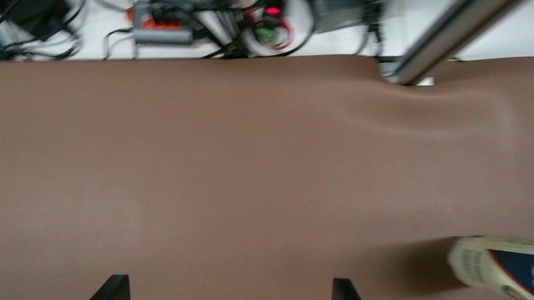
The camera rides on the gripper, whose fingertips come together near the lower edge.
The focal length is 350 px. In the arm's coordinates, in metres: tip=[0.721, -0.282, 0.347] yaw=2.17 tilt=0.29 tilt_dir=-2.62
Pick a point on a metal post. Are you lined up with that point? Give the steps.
Metal post: pixel (462, 13)
Going straight down, the gripper lands at: (242, 256)
Error right in the image ≈ 0.238 m
Error up in the image ≈ 0.256 m
Image right, in the arm's axes = (cos(yaw), sin(yaw)) = (cos(2.17), sin(2.17)) = (-0.564, 0.826)
Image up, in the arm's axes = (-sin(yaw), cos(yaw)) = (-0.826, -0.564)
Move = error right × image right + error up × image up = 0.238 × (-0.564, 0.826) + 0.256 × (-0.826, -0.564) = (-0.346, 0.052) m
New position = tip + move = (0.721, -0.282) + (-0.346, 0.052) = (0.375, -0.230) m
Length of the move = √((-0.346)² + 0.052²) = 0.350 m
Lined up (within 0.02 m)? 0.350 ≥ 0.02, so no
